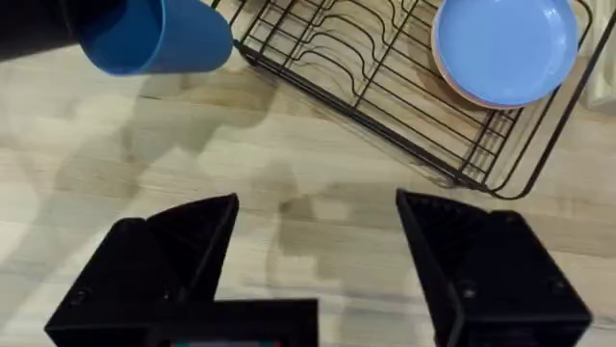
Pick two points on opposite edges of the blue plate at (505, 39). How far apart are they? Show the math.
Actual size ~ 17.1 cm
Edge pixels: (438, 53), (577, 53)
Size in pixels = 577 - 438 = 139 px
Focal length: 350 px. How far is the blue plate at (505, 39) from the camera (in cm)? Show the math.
Distance = focal length * actual size / size in pixels = 350 * 17.1 / 139 = 43.1 cm
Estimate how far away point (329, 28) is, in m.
0.490
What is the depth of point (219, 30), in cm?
28.6
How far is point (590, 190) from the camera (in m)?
0.479
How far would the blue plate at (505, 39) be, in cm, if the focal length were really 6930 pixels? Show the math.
Distance = focal length * actual size / size in pixels = 6930 * 17.1 / 139 = 852.5 cm
